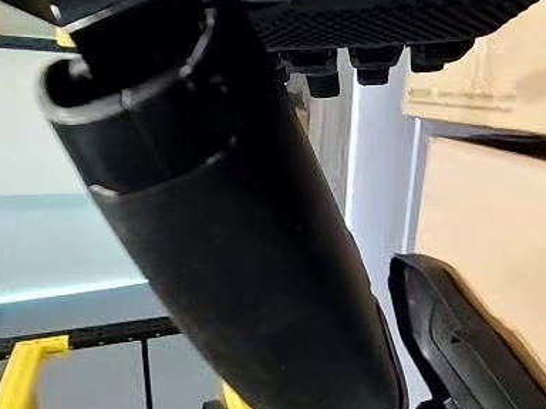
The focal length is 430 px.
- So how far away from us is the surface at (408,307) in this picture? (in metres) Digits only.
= 0.483
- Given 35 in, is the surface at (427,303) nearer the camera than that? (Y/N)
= Y
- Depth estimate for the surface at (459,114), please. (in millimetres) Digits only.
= 382
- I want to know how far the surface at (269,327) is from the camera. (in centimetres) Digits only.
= 7.6
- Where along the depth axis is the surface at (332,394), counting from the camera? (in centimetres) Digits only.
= 8.8
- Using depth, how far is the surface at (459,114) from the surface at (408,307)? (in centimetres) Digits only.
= 22.9
